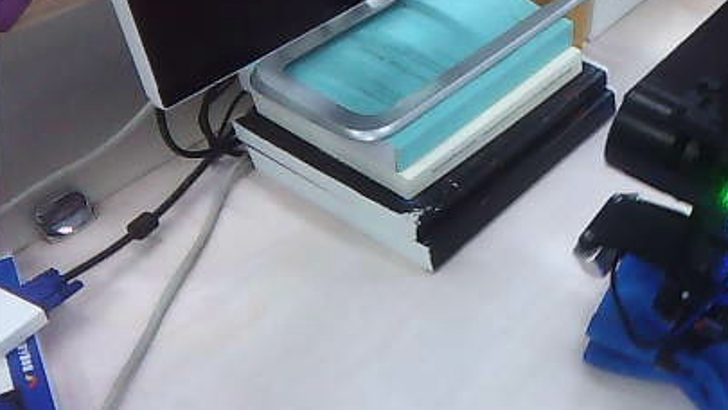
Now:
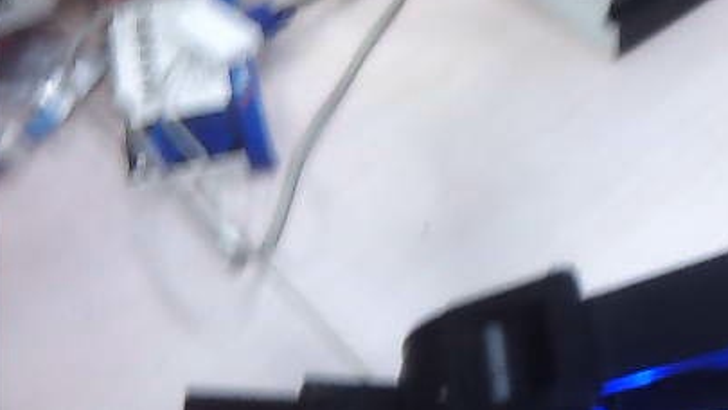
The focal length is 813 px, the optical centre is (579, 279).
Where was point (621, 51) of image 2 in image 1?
[435, 265]
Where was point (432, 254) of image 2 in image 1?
out of view
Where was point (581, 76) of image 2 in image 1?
[400, 295]
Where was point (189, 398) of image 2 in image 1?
moved
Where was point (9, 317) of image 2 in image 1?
out of view
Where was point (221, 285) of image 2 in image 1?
out of view
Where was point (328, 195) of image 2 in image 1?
out of view
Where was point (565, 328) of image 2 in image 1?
moved
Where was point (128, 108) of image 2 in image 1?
out of view
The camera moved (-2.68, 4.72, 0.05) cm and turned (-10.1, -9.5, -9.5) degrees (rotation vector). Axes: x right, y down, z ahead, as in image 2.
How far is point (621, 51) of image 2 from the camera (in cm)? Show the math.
Same point in image 1: (435, 265)
Lens distortion: small
With the camera's turn undone = (435, 265) rotated by (10.1, 9.5, 9.5) degrees = (586, 109)
Disparity in y = 109 − 51 = 58 px
Pixels from centre = 109 − 279 = -170 px
Depth = (focal length × move down − pixels from centre × move ahead) ÷ disparity = (813 × 4.72 − (-170) × 0.05) ÷ 58 = (3837.36 − (-8.5)) ÷ 58 = 3845.86 ÷ 58 = 66.3 cm
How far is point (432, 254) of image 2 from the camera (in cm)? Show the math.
Same point in image 1: out of view, so can't triangulate
Estimated depth ≈ 57.0 cm
